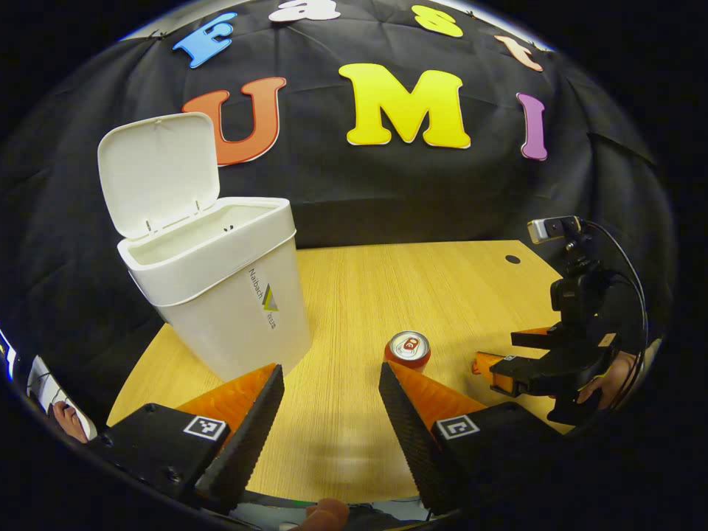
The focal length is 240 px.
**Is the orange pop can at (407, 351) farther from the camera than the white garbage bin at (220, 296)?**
yes

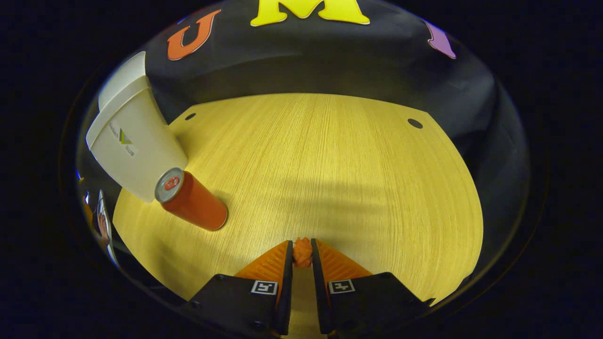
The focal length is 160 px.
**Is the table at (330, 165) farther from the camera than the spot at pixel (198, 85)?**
no

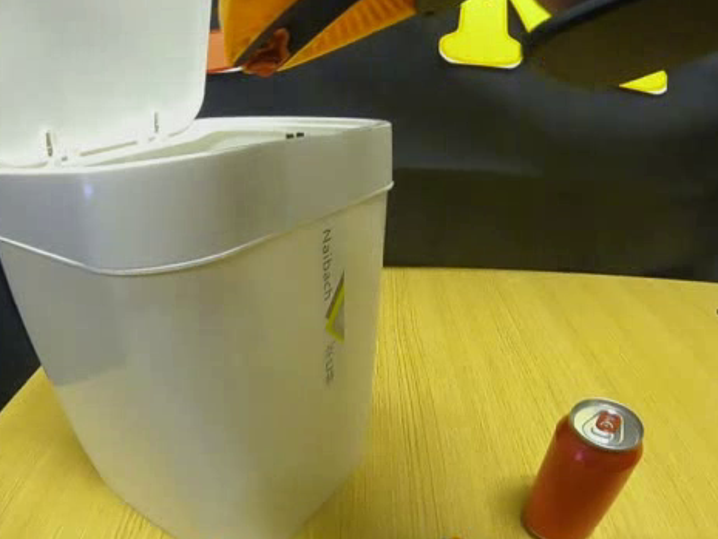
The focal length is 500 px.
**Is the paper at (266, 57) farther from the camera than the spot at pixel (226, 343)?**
no

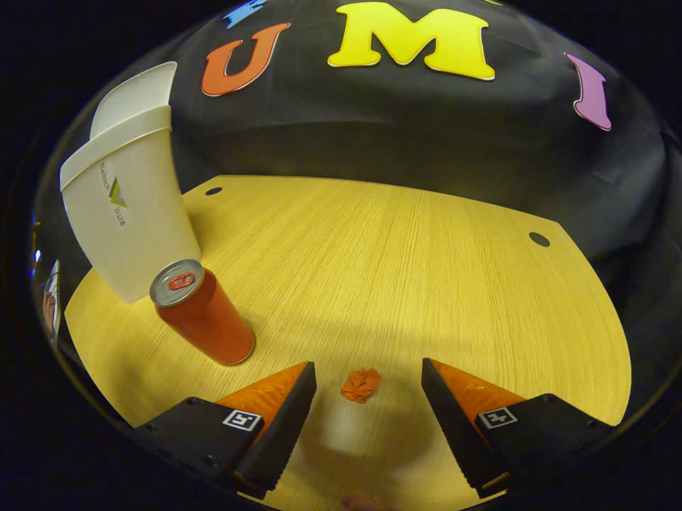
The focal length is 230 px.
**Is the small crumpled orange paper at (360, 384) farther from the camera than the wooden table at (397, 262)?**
no

